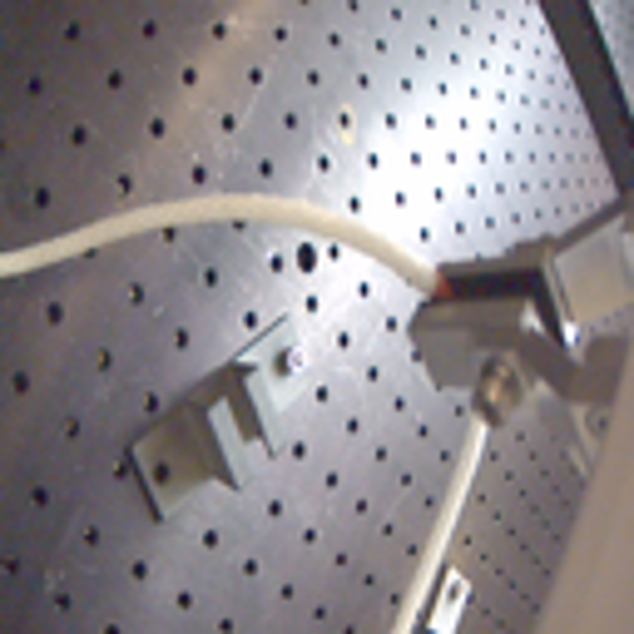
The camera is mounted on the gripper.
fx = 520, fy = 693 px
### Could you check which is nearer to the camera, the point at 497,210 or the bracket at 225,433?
The bracket at 225,433.

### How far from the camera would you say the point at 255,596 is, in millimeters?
Roughly 242 mm.

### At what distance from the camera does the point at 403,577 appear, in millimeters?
Roughly 302 mm.

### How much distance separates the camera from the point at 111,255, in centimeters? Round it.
Roughly 20 cm.

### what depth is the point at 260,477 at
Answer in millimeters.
Roughly 244 mm.

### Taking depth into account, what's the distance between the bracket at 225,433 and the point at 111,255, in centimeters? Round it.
Roughly 7 cm.

